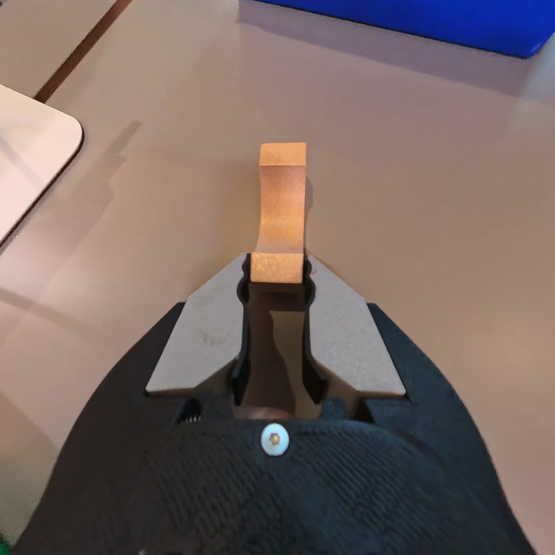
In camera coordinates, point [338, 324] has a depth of 8 centimeters.
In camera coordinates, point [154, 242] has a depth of 18 centimeters.
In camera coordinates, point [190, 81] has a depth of 21 centimeters.
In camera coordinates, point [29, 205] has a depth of 20 centimeters.
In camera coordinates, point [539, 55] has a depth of 17 centimeters.
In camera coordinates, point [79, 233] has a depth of 19 centimeters.
